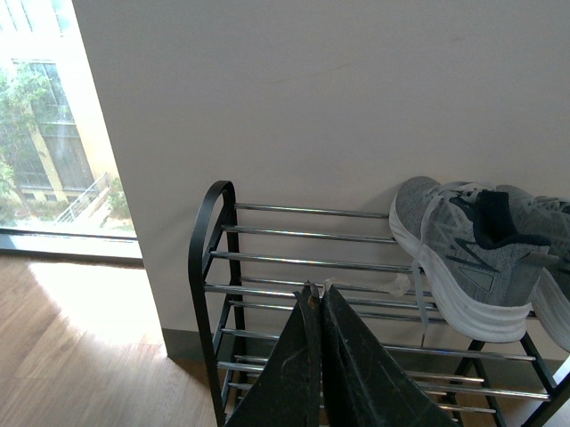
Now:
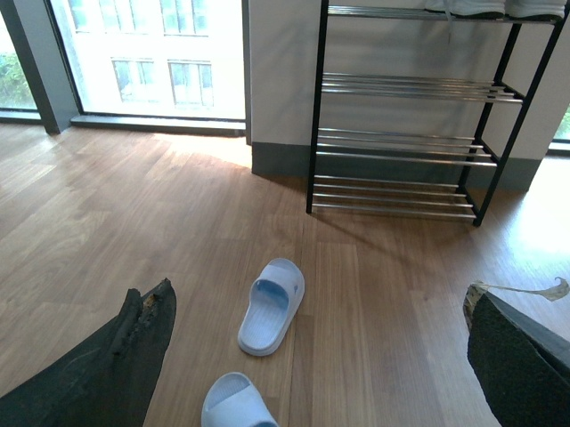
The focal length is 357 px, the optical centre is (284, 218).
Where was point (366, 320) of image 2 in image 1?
hidden
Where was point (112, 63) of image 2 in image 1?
hidden
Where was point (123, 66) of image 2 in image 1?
hidden
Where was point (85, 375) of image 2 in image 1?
on the gripper
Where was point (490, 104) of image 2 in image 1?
hidden
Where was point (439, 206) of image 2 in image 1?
hidden
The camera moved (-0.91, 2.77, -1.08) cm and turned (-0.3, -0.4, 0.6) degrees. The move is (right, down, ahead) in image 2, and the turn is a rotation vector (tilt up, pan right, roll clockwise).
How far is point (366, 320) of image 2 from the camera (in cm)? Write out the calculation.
Match in image 1: hidden, so can't triangulate
Depth by eye ≈ 73.0 cm
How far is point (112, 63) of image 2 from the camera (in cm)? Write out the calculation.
Match in image 1: hidden, so can't triangulate
Depth by eye ≈ 165.3 cm
